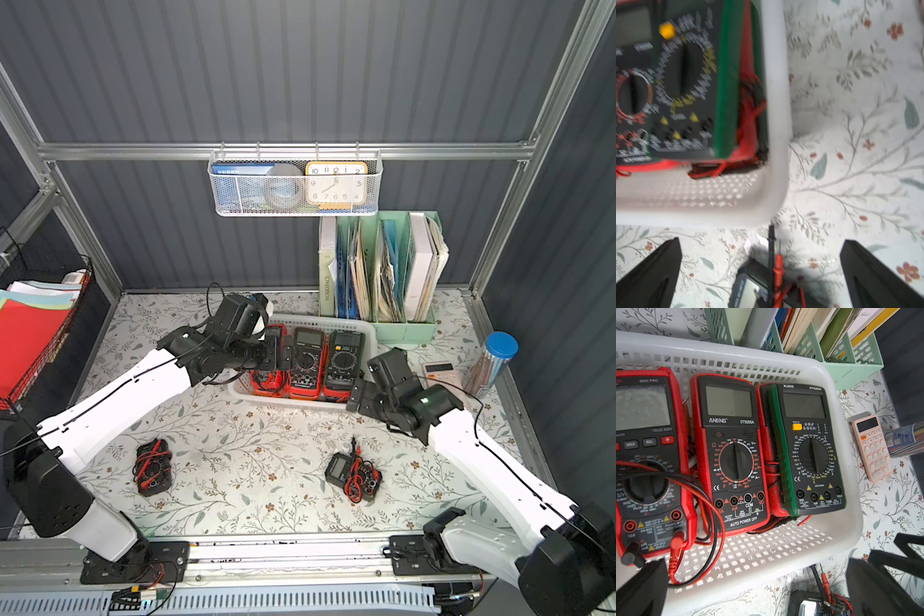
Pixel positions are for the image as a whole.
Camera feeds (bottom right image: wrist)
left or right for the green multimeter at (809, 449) Right.
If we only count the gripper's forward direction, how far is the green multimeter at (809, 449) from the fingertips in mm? 169 millimetres.
